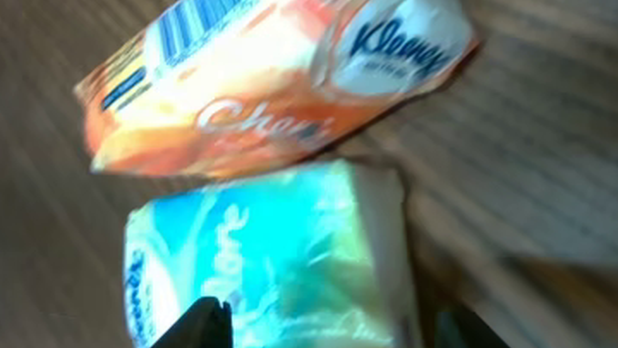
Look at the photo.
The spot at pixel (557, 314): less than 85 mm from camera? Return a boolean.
False

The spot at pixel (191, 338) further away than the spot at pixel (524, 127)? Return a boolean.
False

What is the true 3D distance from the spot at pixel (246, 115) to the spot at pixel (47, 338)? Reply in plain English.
That's roughly 149 mm.

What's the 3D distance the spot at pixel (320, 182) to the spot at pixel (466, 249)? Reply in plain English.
Best guess: 40 mm.

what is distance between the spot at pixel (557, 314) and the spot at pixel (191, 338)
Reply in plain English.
Around 80 mm, point to point.

